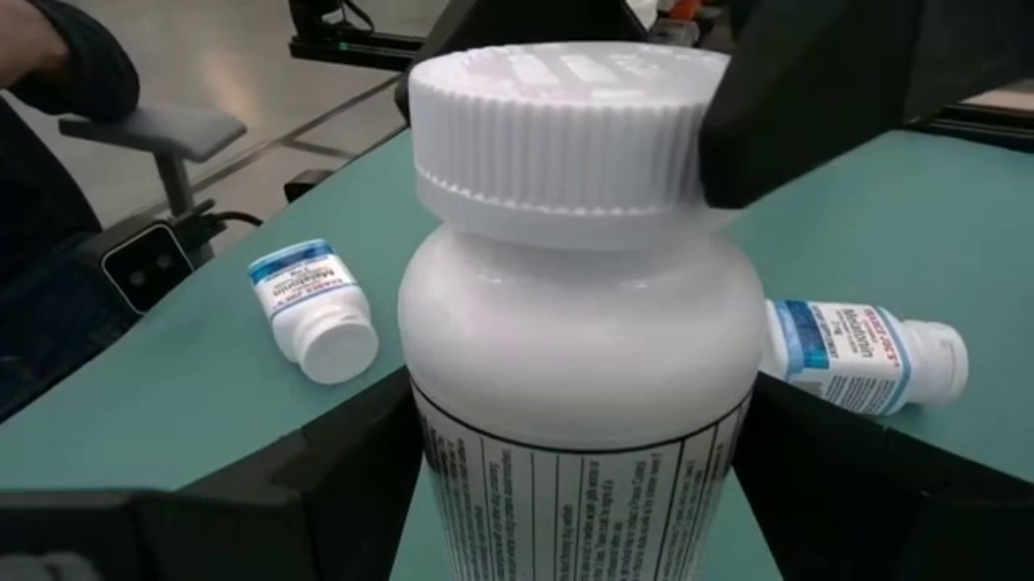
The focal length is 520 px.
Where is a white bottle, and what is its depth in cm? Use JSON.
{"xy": [584, 305], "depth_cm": 6.9}
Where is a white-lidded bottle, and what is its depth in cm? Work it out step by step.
Position in the image: (311, 296)
Edge pixels: (273, 331), (364, 294)
Size in pixels = √((364 − 273)² + (331 − 294)²) = 98 px
Real size ≈ 4.9 cm
Depth = focal length × real size ÷ size in pixels = 520 × 4.9 ÷ 98 = 26.0 cm
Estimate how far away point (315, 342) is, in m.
0.26
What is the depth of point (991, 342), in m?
0.29
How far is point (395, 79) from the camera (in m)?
2.92
